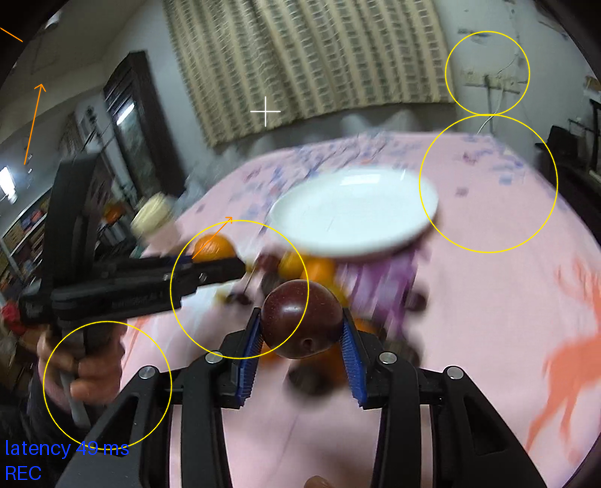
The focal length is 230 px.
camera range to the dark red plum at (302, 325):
10 cm.
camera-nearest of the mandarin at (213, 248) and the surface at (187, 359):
The mandarin at (213, 248).
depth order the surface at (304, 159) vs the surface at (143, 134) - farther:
The surface at (143, 134).
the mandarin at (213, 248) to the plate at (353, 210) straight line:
25 cm.
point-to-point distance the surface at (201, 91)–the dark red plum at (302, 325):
154 cm.
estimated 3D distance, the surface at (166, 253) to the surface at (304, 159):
46 cm.
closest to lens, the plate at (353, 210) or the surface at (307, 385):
The surface at (307, 385).
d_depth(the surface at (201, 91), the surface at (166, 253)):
66 cm.
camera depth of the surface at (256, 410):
16 cm.
